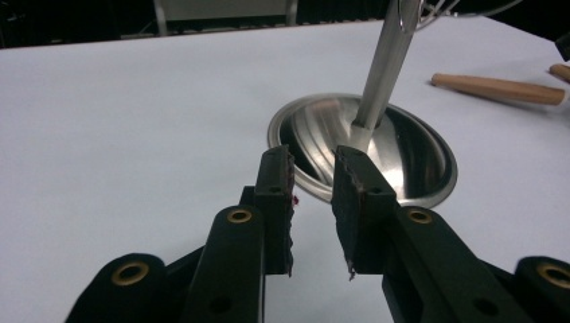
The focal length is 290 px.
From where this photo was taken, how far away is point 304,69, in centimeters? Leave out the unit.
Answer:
32.7
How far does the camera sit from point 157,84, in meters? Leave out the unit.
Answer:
0.273
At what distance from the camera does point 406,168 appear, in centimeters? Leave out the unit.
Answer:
20.7
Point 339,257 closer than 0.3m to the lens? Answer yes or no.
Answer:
Yes
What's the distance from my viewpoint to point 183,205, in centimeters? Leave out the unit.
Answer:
17.2
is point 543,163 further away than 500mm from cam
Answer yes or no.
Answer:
No
